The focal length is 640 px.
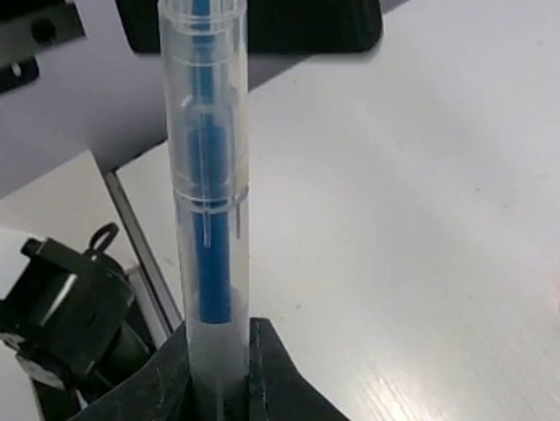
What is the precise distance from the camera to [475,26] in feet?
2.163

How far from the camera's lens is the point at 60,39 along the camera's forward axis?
0.153 m

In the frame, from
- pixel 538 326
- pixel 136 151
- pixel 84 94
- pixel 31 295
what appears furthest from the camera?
pixel 136 151

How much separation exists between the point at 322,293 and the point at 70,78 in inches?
13.97

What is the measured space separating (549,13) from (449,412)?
1.370 ft

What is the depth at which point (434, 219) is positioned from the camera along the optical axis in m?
0.525

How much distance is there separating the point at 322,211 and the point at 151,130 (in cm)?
27.1

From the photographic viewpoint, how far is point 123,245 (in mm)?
600

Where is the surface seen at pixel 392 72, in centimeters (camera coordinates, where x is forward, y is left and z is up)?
(65.2, -11.2, 13.8)

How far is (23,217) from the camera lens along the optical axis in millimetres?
673

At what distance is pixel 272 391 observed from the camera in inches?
3.75

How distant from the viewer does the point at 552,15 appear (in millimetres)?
636

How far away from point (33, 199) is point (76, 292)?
322 mm

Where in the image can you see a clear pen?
[203,174]

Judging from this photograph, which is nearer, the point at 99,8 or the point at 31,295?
the point at 31,295

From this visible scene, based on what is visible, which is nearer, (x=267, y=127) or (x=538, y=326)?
(x=538, y=326)

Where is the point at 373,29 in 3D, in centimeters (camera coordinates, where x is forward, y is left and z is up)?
(10.0, -1.4, 2.7)

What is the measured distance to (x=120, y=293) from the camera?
0.426 metres
